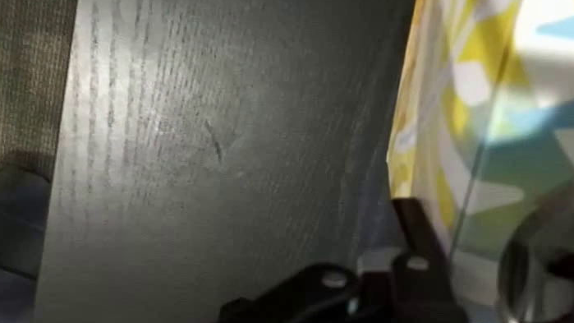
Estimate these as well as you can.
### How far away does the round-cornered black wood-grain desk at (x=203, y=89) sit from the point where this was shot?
Roughly 400 mm from the viewpoint.

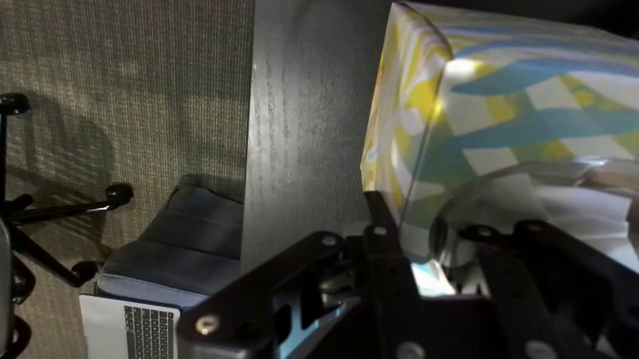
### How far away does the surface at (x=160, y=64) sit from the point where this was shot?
Roughly 1006 mm from the viewpoint.

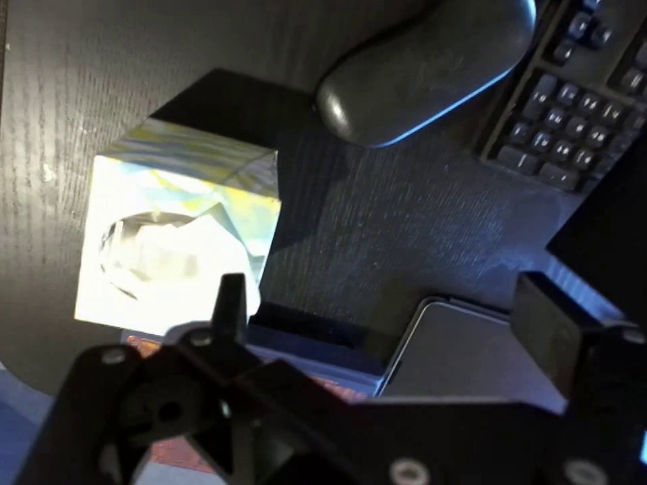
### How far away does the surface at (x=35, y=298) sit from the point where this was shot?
Roughly 449 mm from the viewpoint.

